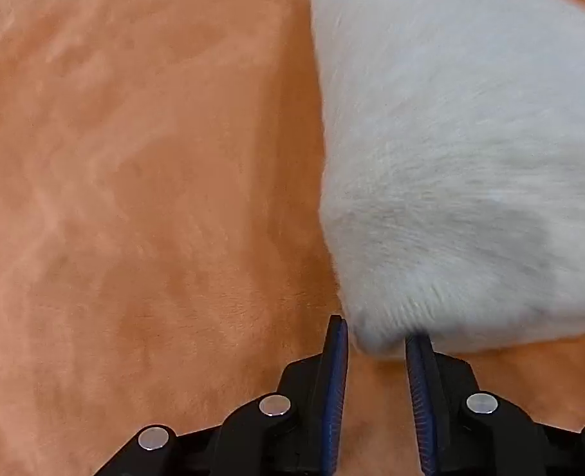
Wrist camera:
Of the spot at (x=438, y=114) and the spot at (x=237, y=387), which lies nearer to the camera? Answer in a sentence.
The spot at (x=438, y=114) is closest.
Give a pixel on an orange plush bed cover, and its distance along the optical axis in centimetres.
(x=116, y=158), 21.3 cm
